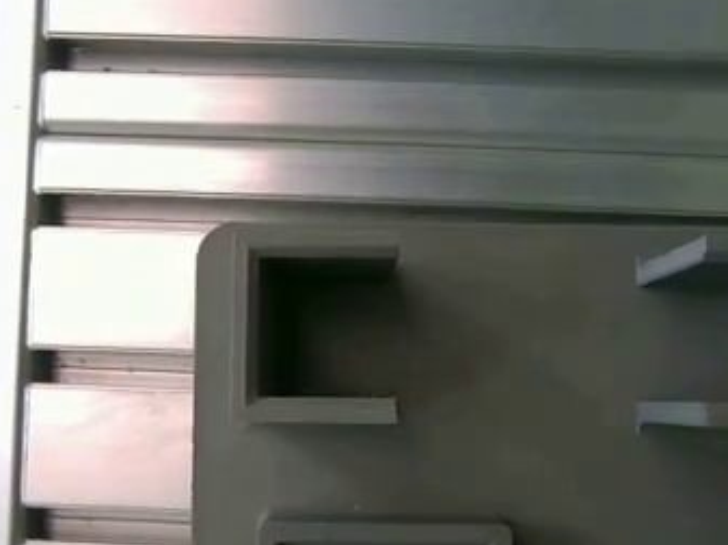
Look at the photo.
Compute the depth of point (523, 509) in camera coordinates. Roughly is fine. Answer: 0.20 meters.
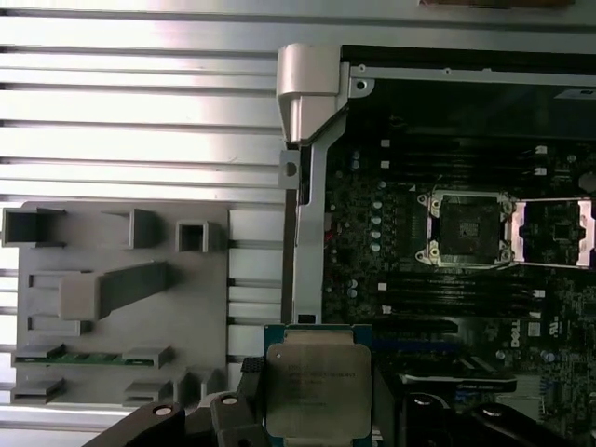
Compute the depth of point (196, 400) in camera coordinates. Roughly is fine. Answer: 0.35 meters.
